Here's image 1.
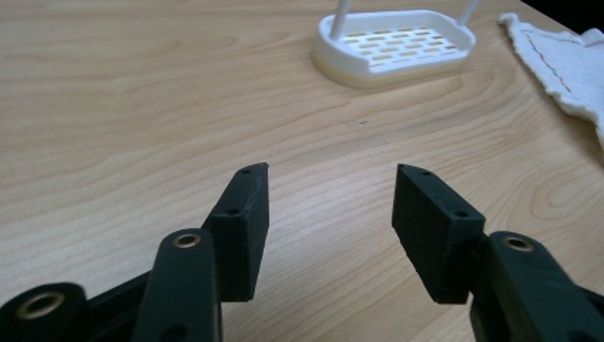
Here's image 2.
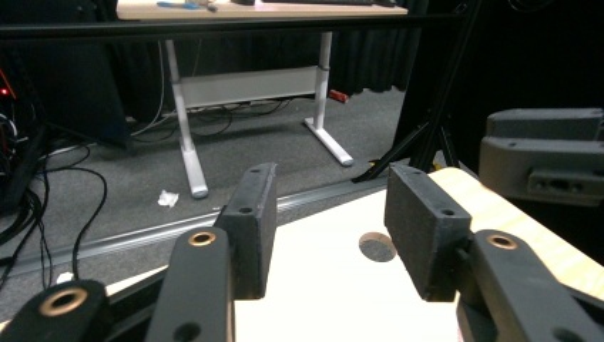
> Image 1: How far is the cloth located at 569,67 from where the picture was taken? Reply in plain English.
Roughly 0.349 meters.
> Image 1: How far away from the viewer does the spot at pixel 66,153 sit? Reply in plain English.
Close to 0.151 meters.
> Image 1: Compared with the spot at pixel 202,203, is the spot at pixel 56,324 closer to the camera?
Yes.
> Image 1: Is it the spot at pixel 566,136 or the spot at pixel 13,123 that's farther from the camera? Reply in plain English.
I think the spot at pixel 566,136.
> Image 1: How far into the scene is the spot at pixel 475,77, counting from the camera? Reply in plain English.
Around 0.296 meters.
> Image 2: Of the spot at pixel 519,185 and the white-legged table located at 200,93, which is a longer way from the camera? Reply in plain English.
The white-legged table located at 200,93 is farther.
